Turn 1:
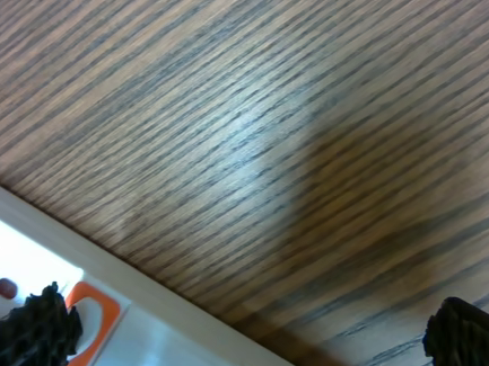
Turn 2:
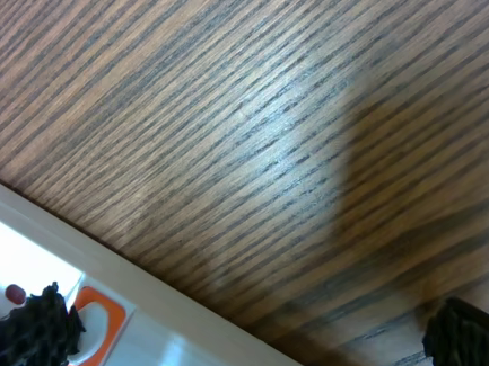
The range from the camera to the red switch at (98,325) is 10 cm.
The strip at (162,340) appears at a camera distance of 10 cm.
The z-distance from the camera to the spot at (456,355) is 9 cm.
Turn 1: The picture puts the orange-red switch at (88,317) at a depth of 10 cm.
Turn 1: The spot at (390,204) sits 11 cm from the camera.
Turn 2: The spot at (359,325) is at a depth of 11 cm.
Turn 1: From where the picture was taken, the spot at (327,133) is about 11 cm away.
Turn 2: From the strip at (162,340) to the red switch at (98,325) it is 2 cm.
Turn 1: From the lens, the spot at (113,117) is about 12 cm away.
